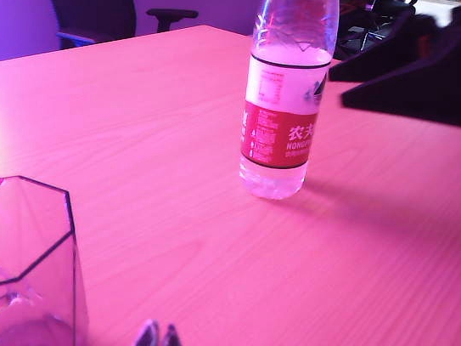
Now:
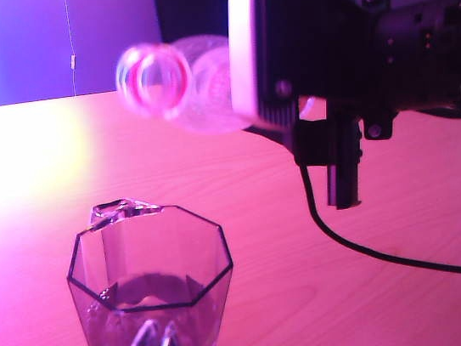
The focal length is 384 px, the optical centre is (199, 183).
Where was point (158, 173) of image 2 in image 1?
[39, 146]
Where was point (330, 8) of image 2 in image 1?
out of view
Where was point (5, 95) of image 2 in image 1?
out of view
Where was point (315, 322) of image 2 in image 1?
[199, 275]
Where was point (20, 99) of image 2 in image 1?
out of view
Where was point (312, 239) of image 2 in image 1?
[201, 196]
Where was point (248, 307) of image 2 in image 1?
[133, 272]
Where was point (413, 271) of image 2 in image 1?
[292, 214]
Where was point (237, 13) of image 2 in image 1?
out of view
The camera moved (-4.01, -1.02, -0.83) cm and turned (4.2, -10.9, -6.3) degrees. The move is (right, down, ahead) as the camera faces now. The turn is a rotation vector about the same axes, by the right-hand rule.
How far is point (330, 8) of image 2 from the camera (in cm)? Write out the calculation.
In image 1: out of view, so can't triangulate
Depth ≈ 19.6 cm
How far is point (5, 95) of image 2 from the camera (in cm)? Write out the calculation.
In image 1: out of view, so can't triangulate
Depth ≈ 176.4 cm
